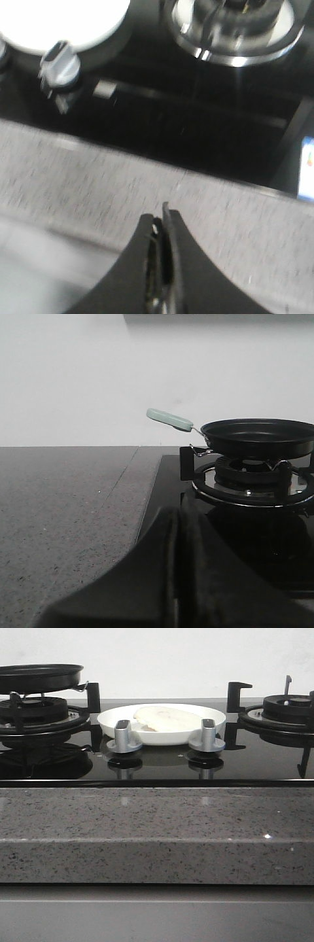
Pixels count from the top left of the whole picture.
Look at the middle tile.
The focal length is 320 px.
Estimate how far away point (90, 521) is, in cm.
37.6
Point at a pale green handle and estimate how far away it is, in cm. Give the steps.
Pixel: (168, 419)
Endpoints: (146, 411), (194, 428)
Size in the image = √((194 − 146)² + (428 − 411)²) = 51 px
Real size ≈ 6.4 cm
Distance from the camera = focal length × real size / size in the image = 320 × 6.4 / 51 = 40.2 cm
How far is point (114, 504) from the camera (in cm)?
42.2
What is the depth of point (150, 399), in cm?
70.9
